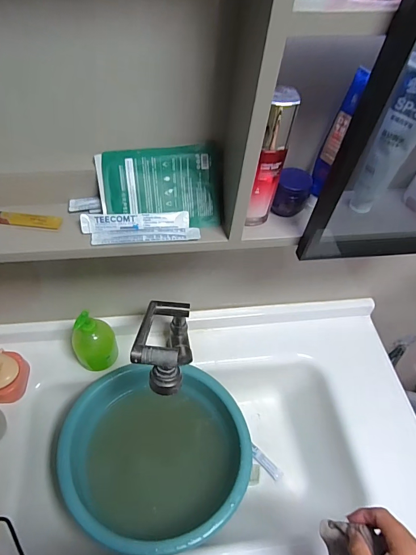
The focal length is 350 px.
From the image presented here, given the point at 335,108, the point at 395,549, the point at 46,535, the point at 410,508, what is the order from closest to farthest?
1. the point at 395,549
2. the point at 335,108
3. the point at 46,535
4. the point at 410,508

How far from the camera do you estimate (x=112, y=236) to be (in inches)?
18.38

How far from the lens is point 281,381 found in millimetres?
845

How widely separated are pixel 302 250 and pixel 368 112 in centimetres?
18.8

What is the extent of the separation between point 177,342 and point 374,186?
423 mm

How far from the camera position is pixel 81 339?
0.645m

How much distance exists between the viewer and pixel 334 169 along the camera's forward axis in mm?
424

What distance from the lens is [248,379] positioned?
88.1 centimetres

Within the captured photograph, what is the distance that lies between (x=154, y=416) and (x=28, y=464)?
0.254 meters

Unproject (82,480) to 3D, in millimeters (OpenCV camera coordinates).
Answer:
(-232, 373, 595)

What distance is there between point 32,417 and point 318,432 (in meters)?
0.594

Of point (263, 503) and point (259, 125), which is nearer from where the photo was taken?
point (259, 125)

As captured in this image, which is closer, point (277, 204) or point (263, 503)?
point (277, 204)

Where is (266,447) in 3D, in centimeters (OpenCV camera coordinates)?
(13.3, 39.2, 78.3)

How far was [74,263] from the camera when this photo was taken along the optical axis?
2.872 ft

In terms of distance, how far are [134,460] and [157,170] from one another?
0.542m

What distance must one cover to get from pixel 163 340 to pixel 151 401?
0.135 meters

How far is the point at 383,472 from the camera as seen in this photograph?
0.706 metres

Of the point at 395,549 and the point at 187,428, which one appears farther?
the point at 187,428

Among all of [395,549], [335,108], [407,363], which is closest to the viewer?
[395,549]

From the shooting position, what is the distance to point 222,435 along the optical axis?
69.4cm

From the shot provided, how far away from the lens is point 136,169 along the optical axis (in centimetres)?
47.3
